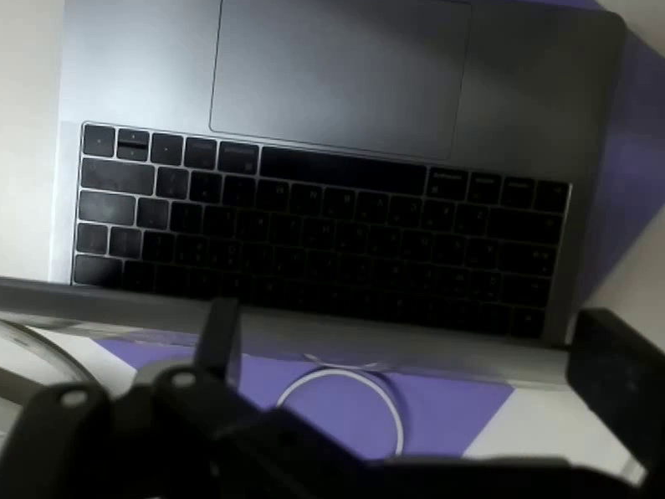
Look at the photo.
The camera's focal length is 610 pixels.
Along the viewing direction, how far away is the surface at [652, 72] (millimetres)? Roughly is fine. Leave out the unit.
361

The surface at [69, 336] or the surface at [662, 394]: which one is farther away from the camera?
surface at [69, 336]

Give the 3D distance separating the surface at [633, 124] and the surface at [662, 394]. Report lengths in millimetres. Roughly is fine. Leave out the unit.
277

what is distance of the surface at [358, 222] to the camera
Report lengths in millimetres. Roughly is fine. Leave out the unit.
353

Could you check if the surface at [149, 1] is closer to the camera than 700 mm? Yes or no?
yes

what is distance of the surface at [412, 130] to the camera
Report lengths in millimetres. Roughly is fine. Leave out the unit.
349

